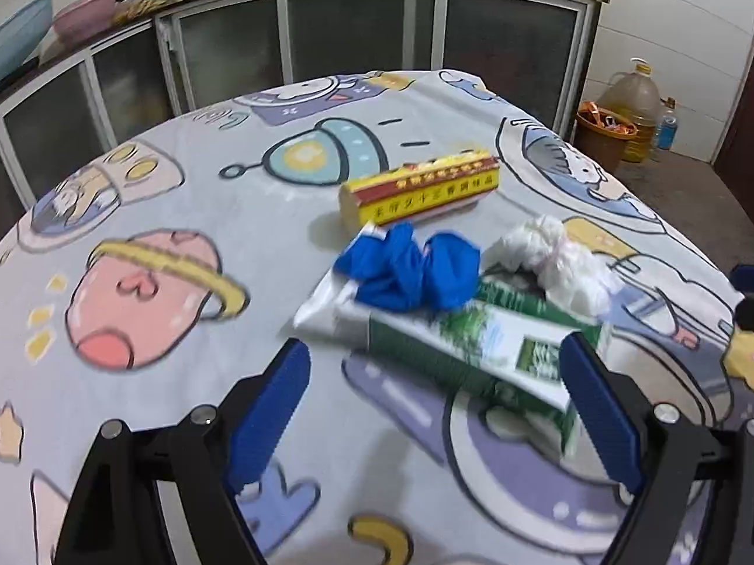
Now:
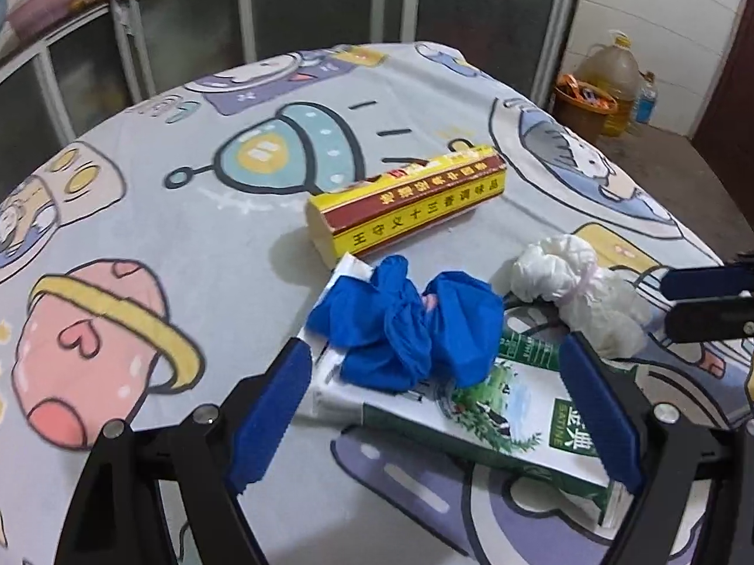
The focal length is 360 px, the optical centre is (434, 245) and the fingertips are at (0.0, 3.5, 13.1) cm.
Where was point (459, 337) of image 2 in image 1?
[444, 272]
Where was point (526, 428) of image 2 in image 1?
[497, 353]
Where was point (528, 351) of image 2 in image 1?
[504, 298]
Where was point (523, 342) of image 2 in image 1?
[500, 290]
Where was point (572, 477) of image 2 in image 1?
[534, 397]
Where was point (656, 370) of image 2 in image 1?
[625, 335]
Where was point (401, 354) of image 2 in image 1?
[401, 281]
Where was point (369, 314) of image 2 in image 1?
[381, 257]
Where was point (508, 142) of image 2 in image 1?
[511, 154]
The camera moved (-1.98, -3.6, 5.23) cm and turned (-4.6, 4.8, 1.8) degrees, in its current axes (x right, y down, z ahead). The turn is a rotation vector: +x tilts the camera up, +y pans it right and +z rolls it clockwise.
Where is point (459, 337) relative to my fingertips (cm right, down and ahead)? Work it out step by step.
In image 1: (444, 272)
Lens distortion: small
With the camera's turn undone = (444, 272) rotated by (4.6, -4.8, -1.8) degrees = (414, 243)
Parallax in y = 243 − 337 = -94 px
Pixels from centre = 243 − 245 = -2 px
Depth = (focal length × move down − pixels from centre × move ahead) ÷ parallax = (360 × (-3.6) − (-2) × 5.23) ÷ (-94) = (-1296 − (-10.46)) ÷ (-94) = -1285.54 ÷ (-94) = 13.7 cm
Right of the camera = (x − centre x) × depth ÷ focal length = (459 − 434) × 13.7 ÷ 360 = 1.0 cm
Down from the camera = (y − centre y) × depth ÷ focal length = (337 − 245) × 13.7 ÷ 360 = 3.5 cm
From the fingertips = (right, down, depth) − fingertips = (1.0, 3.5, 13.7) − (0.0, 3.5, 13.1) = (1.0, 0.0, 0.6) cm
If I closed now, would that point be between the fingertips? maybe
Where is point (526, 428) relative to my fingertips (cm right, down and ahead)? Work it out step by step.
In image 1: (497, 353)
Lens distortion: too large to triangulate
Estimated depth ≈ 13.4 cm
Right of the camera ≈ 3.9 cm
Down from the camera ≈ 7.7 cm
From the fingertips = (right, down, depth) − fingertips = (3.9, 7.7, 13.4) − (0.0, 3.5, 13.1) = (3.9, 4.2, 0.3) cm
If I closed now, would that point be between the fingertips? no
